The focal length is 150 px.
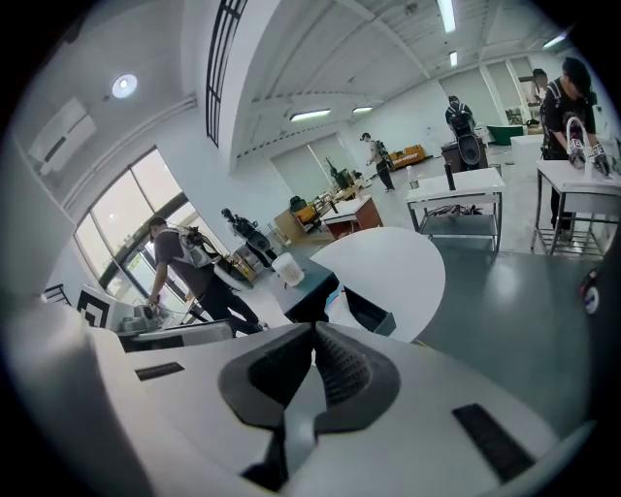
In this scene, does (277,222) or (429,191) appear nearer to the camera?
(429,191)

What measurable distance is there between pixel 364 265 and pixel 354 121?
7.37m

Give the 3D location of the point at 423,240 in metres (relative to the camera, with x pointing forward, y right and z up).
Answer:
(0.366, 0.315, 0.032)

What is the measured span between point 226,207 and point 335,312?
4247 mm

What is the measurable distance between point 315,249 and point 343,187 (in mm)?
3665

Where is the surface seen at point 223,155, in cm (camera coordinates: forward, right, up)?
(280.9, -214.0, 226.7)

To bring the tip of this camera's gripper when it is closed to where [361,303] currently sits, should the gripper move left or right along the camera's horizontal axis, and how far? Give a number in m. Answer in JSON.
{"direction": "right", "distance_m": 0.108}

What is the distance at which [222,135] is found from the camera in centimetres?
217.2

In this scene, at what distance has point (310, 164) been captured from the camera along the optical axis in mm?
4930

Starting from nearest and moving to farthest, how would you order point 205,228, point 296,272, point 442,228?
1. point 296,272
2. point 442,228
3. point 205,228

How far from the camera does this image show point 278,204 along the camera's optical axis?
431.0cm

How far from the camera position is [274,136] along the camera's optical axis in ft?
11.81

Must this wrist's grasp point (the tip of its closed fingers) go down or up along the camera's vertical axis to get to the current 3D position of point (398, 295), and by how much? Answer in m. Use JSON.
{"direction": "down", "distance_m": 0.044}

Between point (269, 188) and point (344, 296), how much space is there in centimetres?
452.5

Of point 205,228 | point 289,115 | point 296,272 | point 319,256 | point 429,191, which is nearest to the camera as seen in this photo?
point 296,272

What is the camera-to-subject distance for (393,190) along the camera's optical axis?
3.67m

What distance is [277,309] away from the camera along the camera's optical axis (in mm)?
2102

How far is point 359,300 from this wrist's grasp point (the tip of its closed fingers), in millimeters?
220

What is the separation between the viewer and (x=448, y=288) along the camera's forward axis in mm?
804

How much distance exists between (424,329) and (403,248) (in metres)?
0.25

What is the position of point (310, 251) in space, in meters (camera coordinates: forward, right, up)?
(2.760, -0.074, -0.012)

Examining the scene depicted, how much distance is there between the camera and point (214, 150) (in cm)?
314.8

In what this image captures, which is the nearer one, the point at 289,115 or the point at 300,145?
the point at 289,115

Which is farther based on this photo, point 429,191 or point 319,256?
point 429,191

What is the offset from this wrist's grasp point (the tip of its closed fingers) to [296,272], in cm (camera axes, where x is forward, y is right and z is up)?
(28.0, -4.0, -0.3)

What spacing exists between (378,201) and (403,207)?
1006 mm

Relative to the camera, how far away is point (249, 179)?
12.429ft
